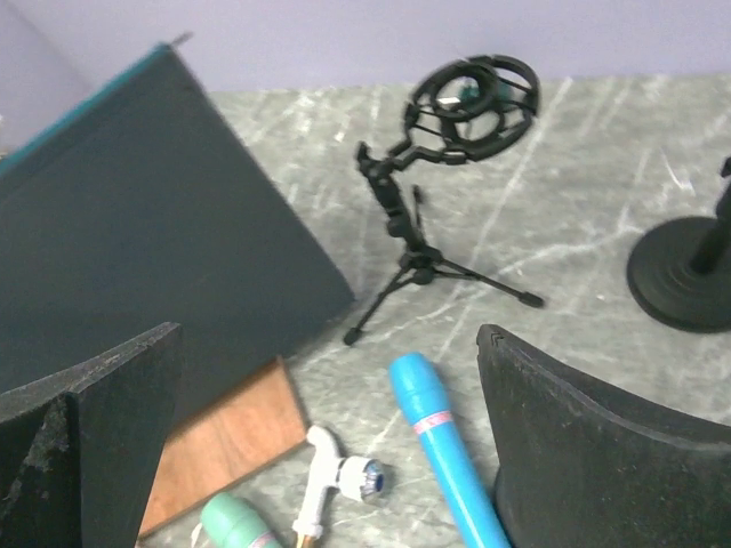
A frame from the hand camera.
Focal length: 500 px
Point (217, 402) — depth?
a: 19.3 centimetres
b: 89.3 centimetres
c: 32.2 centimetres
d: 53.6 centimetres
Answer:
d
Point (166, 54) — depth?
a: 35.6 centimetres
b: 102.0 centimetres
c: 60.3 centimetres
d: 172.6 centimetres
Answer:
a
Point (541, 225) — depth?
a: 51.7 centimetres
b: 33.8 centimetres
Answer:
a
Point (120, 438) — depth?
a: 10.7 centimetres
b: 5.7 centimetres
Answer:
a
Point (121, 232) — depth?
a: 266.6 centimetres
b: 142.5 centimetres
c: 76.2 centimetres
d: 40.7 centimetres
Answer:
d
